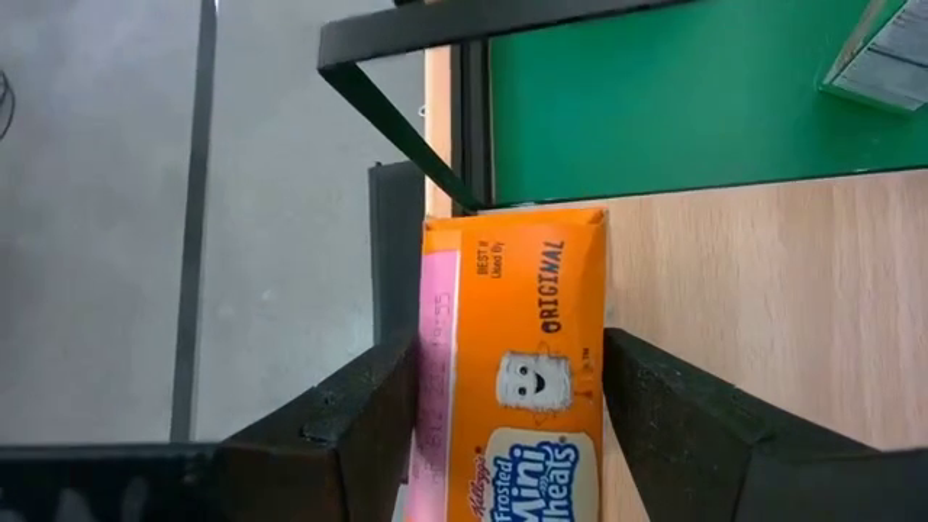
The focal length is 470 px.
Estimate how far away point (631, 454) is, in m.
0.089
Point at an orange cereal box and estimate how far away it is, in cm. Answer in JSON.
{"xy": [508, 440], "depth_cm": 8.7}
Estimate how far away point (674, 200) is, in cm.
20.1
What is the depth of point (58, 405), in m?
1.415
